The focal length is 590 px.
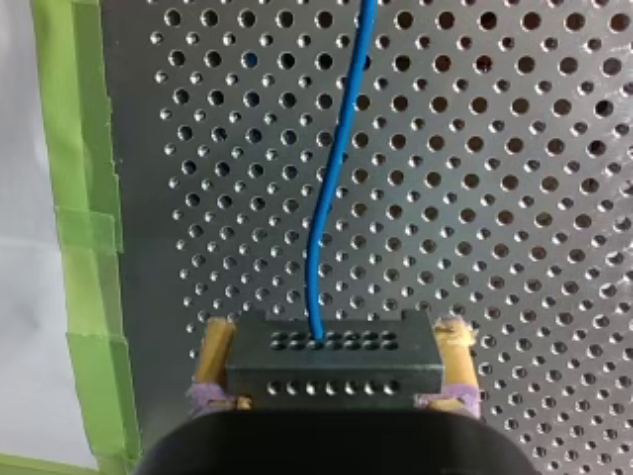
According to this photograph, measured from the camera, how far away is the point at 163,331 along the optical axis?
0.397 m

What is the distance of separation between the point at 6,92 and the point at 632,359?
0.386 metres

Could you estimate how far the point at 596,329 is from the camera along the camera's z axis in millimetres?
341

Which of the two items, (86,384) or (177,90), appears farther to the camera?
(86,384)

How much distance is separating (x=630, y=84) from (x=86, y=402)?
40.0cm

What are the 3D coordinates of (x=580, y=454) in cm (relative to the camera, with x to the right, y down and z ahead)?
(16.9, 13.9, 37.7)

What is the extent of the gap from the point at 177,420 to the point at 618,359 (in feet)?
0.969

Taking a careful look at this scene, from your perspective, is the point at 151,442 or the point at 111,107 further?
the point at 151,442

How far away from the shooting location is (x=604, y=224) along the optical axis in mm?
316

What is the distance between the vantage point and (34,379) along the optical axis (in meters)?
0.414

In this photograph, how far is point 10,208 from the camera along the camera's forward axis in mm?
365

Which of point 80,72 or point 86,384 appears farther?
point 86,384

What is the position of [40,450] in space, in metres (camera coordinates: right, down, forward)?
(-0.205, 0.158, 0.445)

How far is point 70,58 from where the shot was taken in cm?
32.0

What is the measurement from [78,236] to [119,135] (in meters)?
0.072

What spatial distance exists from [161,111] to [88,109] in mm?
40

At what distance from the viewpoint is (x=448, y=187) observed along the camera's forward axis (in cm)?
32.4

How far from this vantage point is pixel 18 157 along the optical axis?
1.151 feet

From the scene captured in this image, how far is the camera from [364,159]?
325mm

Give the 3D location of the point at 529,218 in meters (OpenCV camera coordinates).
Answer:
(0.116, -0.010, 0.323)

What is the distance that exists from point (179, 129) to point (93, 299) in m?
0.133
